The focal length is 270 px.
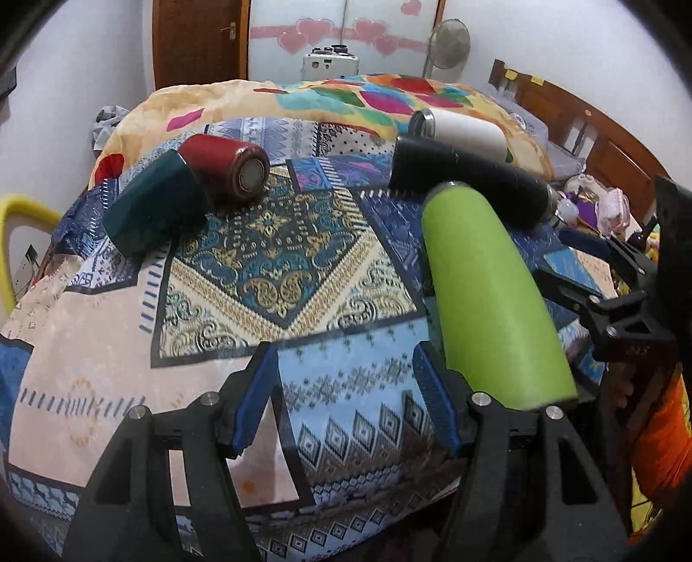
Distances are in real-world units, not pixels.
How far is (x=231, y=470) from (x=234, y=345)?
7.4 centimetres

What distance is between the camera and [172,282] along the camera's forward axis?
170 millimetres

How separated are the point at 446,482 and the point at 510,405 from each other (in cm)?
8.0

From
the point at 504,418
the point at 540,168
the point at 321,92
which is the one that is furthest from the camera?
the point at 540,168

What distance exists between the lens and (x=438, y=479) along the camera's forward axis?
11.6 centimetres

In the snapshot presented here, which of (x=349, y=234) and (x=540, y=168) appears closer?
(x=349, y=234)

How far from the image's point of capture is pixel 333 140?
0.497 meters

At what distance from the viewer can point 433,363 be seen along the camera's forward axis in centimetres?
9.4

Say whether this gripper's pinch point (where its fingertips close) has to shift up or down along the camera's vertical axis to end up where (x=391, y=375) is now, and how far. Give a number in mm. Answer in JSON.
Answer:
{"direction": "down", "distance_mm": 20}

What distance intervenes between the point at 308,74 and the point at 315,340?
1.775 meters

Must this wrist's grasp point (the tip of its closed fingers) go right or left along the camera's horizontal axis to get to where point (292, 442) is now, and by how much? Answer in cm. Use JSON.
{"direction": "left", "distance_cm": 2.7}

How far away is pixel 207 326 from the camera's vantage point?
15.0 cm

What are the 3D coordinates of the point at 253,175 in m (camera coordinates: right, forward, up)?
(-0.088, 0.225, 0.097)

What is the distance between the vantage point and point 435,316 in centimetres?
17.1

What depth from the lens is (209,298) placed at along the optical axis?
16.4cm

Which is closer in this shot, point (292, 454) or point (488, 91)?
point (292, 454)

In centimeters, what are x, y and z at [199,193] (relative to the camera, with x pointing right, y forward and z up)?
(-12.1, 18.7, 7.0)

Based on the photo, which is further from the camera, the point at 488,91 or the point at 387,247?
the point at 488,91

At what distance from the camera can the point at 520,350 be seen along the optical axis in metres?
0.093

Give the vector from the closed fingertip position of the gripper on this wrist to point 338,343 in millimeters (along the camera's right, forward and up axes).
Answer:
(-5, 23, -3)

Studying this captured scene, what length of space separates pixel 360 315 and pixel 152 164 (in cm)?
21.2

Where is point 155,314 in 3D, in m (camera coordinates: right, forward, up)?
(-0.135, 0.151, -0.025)

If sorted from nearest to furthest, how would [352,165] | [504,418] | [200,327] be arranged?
[504,418] < [200,327] < [352,165]

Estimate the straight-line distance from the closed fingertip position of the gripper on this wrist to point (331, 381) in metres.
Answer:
0.024

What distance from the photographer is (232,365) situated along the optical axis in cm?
13.7

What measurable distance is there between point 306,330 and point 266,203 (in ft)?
0.482

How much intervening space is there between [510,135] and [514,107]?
444 millimetres
